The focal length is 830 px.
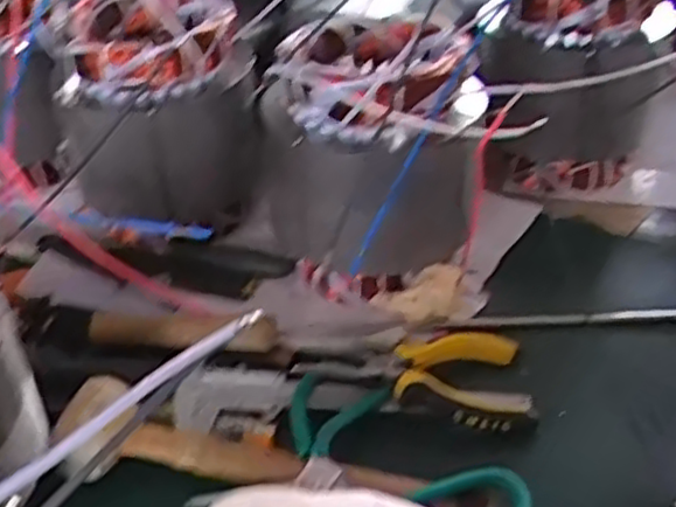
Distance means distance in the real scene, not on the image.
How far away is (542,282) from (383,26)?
0.23 metres

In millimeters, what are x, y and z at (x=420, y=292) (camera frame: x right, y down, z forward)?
(57, 27, 572)

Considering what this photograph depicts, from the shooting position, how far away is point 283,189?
1.993ft

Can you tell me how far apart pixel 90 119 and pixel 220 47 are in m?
0.12

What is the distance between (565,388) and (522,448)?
2.07 inches

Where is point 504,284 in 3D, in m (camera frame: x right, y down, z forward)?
(0.134, 0.025, 0.665)

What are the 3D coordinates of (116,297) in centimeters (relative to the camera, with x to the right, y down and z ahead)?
(-17.1, 3.4, 63.2)

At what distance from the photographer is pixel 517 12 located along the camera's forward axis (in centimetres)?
68.8

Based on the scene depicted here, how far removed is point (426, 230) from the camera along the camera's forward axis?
58.9cm

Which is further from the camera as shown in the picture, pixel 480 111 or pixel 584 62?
pixel 584 62

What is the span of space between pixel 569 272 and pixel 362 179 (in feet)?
0.62

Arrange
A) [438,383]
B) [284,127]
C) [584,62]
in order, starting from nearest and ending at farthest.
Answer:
1. [438,383]
2. [284,127]
3. [584,62]

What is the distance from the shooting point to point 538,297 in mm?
668

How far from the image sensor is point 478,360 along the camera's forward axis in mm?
569

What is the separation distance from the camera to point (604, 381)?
560mm

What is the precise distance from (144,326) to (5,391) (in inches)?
5.88

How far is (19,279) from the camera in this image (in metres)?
0.64

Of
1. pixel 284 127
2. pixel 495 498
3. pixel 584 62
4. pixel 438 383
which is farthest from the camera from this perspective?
pixel 584 62

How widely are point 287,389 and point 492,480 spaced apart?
0.14 meters

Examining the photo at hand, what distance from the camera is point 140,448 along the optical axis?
502mm

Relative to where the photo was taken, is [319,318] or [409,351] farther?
[319,318]

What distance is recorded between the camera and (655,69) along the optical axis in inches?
21.35

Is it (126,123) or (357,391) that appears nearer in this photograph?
(357,391)
